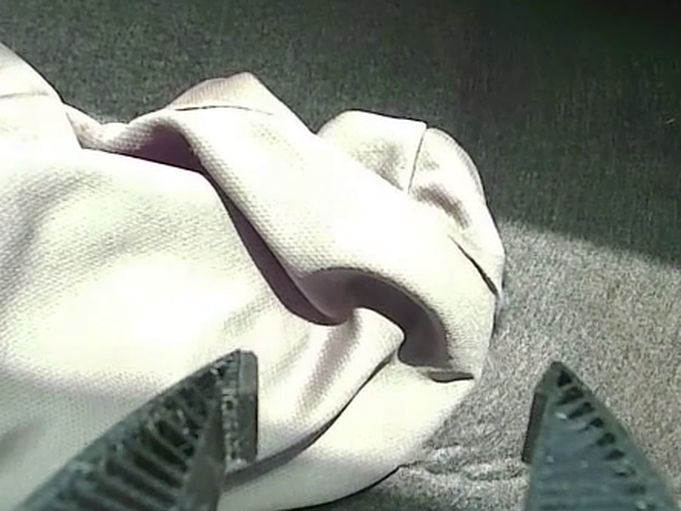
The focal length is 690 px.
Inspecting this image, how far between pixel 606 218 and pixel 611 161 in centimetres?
2.5

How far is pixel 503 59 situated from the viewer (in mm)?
297

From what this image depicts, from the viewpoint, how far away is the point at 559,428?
0.373ft

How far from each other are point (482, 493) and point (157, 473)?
0.19 m

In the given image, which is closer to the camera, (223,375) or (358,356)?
(223,375)

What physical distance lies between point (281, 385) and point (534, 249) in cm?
12.1

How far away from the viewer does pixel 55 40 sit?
24.8 cm

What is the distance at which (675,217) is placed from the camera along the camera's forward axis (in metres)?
0.30

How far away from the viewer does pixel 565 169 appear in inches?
11.64

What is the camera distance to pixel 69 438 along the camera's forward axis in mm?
203

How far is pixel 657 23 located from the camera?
32.0cm

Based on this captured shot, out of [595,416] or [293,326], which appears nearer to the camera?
[595,416]

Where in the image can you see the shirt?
[98, 241]

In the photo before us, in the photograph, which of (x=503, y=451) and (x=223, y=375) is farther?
(x=503, y=451)

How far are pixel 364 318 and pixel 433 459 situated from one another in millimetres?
68

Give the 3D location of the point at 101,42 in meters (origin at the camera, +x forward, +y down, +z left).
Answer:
(0.253, -0.079, 0.088)

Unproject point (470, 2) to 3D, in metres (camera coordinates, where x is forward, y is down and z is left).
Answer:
(0.298, -0.105, -0.053)

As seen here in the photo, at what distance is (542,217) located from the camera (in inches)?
11.38
